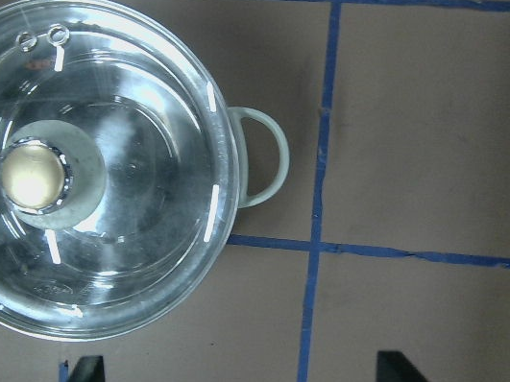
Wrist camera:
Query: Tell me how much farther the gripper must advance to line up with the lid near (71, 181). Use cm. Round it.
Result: Approx. 10 centimeters.
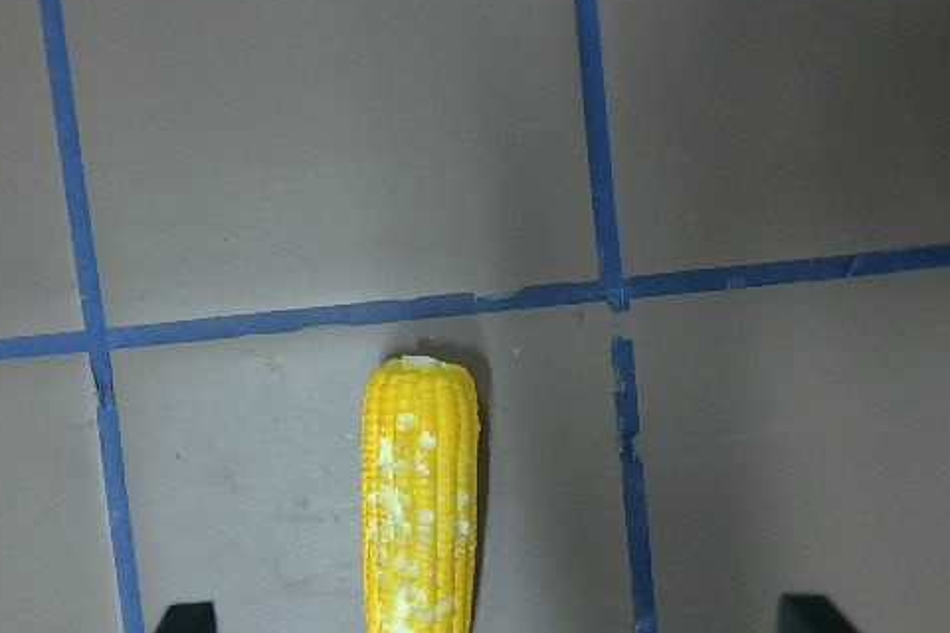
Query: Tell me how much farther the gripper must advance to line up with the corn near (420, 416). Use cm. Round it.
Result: Approx. 21 centimeters.
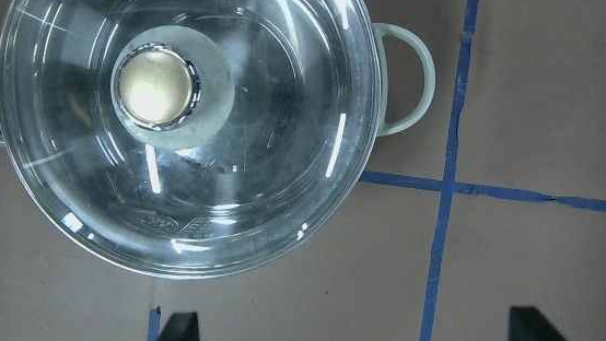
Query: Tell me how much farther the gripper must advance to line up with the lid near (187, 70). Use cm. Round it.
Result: Approx. 11 centimeters.
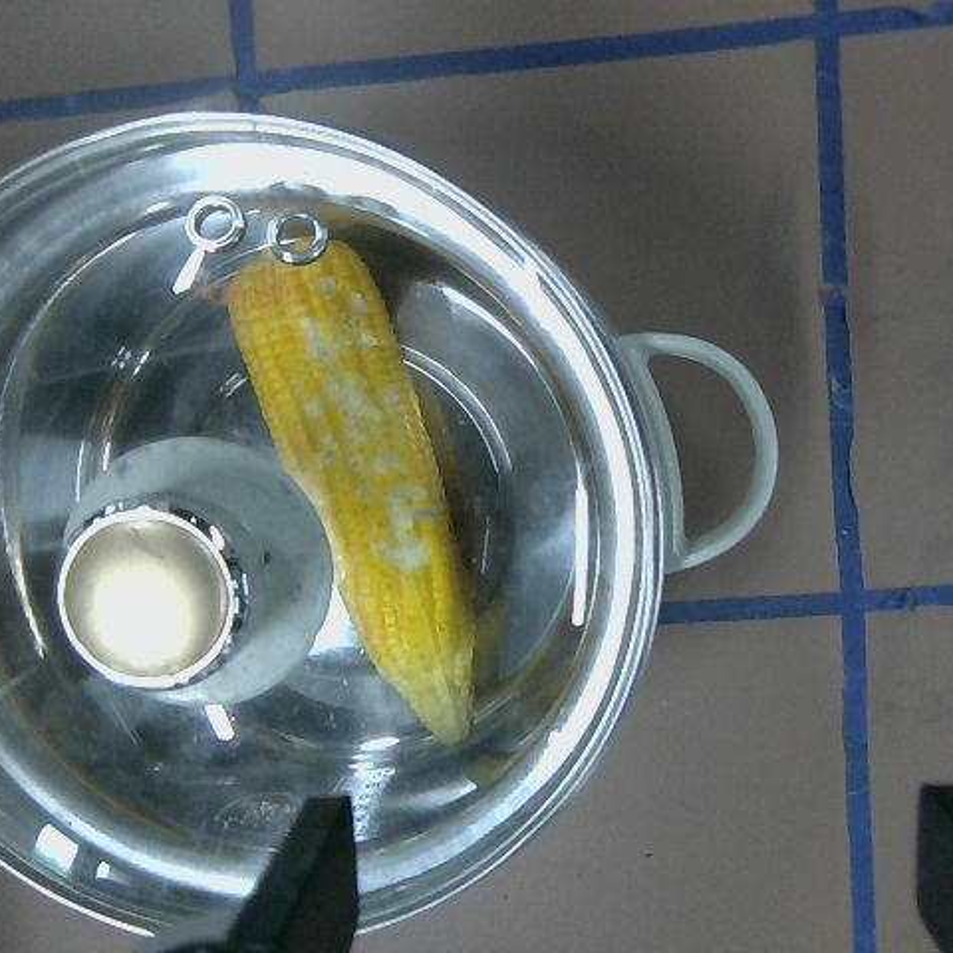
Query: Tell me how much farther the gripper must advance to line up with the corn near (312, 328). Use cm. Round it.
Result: Approx. 15 centimeters.
